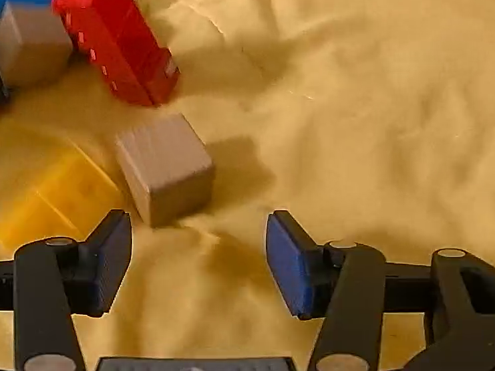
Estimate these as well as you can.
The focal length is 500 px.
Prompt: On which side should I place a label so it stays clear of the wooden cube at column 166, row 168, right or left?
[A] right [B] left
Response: A

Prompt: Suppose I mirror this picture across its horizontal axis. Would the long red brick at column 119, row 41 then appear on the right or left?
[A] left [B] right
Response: A

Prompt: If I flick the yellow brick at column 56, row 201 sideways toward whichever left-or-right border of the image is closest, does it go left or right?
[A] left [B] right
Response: A

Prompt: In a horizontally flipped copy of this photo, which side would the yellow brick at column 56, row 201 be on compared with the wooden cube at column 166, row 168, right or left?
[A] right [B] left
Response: A

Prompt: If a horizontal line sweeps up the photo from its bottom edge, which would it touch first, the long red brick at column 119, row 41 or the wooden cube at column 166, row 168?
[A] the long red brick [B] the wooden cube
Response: B

